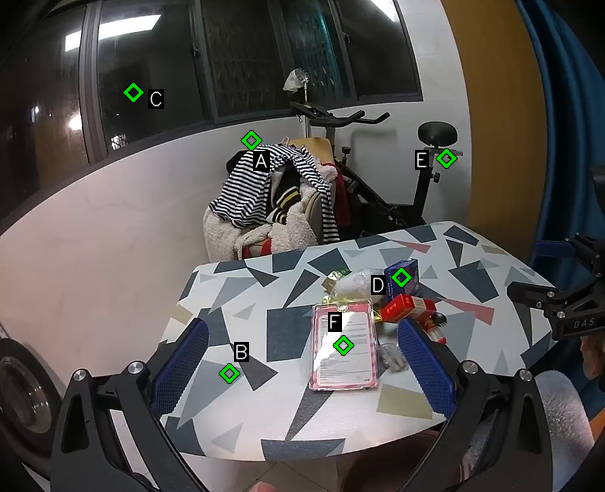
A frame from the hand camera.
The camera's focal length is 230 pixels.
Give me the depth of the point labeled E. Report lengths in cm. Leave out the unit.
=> 106.0
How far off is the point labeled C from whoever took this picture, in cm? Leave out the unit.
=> 78.2
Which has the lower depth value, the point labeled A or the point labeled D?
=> point labeled D
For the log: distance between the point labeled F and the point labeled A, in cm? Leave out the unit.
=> 129.1
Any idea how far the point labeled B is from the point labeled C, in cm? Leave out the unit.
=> 138.4
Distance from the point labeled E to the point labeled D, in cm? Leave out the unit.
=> 110.1
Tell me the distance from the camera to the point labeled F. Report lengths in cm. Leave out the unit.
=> 35.3
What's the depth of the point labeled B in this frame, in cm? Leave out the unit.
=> 36.9
